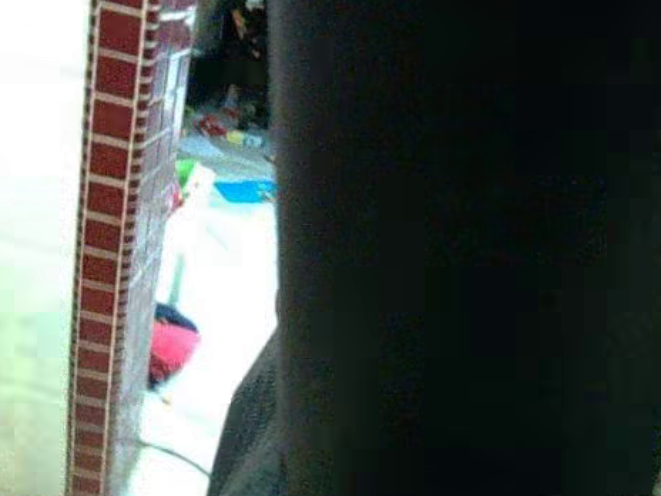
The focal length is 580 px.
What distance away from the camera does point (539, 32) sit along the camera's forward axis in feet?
0.206

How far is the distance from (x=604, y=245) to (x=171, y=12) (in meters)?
0.628

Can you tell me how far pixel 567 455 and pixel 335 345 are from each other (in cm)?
3.2

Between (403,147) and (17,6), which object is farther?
(17,6)

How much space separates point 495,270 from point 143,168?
64.7 cm

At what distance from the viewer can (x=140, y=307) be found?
808 millimetres

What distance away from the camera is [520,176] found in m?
0.065

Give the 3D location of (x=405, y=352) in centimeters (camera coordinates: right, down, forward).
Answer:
(0.9, 1.2, 7.0)

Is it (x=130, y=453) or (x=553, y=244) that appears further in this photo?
(x=130, y=453)

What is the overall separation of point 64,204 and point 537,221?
0.712 metres

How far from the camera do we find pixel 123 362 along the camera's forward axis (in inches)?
31.13

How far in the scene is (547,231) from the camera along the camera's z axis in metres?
0.066

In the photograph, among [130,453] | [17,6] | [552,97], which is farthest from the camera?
[130,453]

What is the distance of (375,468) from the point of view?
0.073 metres

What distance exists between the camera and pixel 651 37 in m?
0.062

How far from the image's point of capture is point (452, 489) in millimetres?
72

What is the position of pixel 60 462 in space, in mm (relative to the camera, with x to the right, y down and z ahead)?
(-408, 324, 889)

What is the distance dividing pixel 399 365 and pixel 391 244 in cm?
1.5

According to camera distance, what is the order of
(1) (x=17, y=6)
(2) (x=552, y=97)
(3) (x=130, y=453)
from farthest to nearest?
1. (3) (x=130, y=453)
2. (1) (x=17, y=6)
3. (2) (x=552, y=97)

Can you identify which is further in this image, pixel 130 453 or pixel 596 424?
pixel 130 453

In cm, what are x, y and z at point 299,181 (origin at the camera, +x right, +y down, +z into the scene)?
(-0.4, -0.8, 7.0)

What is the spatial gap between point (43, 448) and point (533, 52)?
98.7 cm

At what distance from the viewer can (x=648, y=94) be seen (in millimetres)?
63
